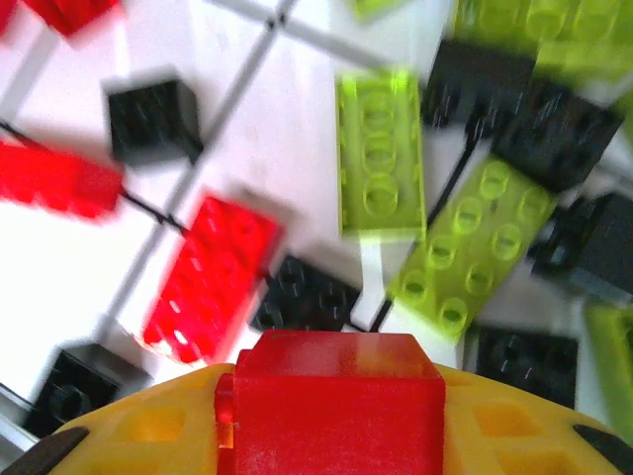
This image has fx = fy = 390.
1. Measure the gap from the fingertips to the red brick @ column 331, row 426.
27 millimeters
